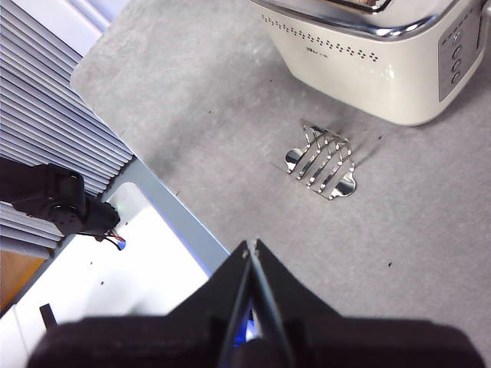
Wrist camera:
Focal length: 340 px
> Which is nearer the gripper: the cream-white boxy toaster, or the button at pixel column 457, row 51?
the cream-white boxy toaster
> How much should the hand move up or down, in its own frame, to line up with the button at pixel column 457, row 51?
6.9 cm up
